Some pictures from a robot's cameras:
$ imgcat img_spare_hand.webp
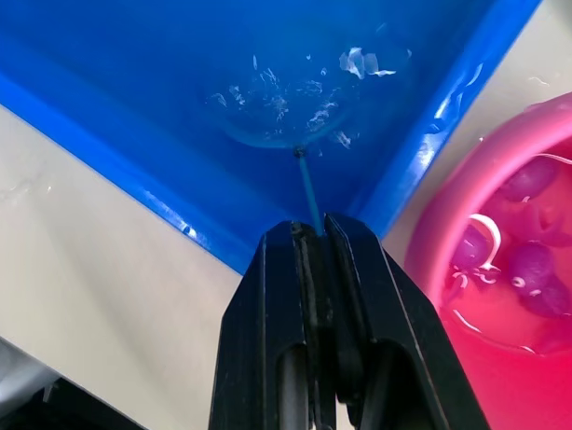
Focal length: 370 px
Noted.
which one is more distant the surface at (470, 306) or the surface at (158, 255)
The surface at (158, 255) is farther.
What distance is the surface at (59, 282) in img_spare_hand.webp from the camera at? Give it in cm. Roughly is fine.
About 23 cm.
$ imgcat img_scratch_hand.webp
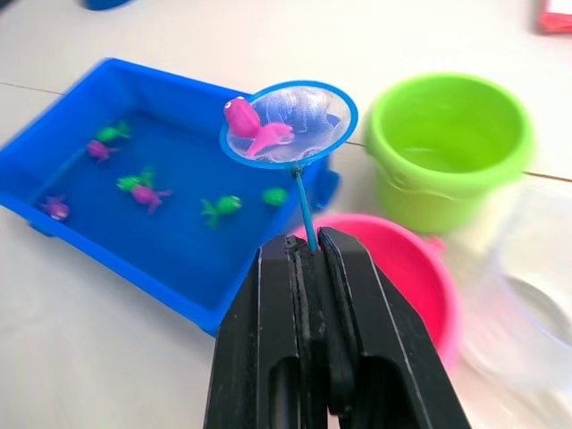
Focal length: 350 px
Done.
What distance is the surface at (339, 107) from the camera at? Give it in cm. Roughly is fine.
It's 19 cm away.
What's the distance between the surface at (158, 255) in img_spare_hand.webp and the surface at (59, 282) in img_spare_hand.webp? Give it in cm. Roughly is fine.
Estimated: 8 cm.
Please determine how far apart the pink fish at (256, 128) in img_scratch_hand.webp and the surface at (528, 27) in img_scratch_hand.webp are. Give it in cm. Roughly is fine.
That's roughly 45 cm.
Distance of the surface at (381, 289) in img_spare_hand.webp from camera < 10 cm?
Yes
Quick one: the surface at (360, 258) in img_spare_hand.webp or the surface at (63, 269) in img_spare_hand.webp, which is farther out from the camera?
The more distant is the surface at (63, 269) in img_spare_hand.webp.
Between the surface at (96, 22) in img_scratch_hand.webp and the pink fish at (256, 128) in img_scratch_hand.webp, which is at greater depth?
My answer is the surface at (96, 22) in img_scratch_hand.webp.
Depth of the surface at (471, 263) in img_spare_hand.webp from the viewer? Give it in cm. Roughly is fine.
16 cm or so.
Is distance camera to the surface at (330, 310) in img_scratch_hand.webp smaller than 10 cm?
Yes
